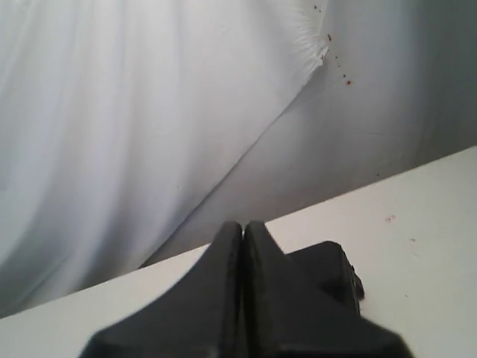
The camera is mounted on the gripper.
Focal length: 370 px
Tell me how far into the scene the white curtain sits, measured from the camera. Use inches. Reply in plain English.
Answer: The white curtain sits about 40.5 in away.
